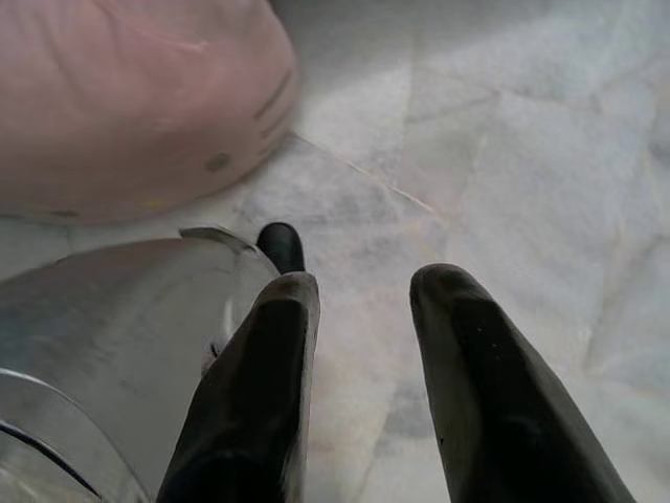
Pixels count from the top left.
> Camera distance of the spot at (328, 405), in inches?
25.1 in
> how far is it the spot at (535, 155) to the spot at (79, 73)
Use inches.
22.9 in
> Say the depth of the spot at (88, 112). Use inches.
13.2 in
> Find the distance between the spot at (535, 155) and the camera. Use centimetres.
62.2 cm
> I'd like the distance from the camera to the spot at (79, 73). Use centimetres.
31.9 cm
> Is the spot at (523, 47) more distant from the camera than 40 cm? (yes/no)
yes
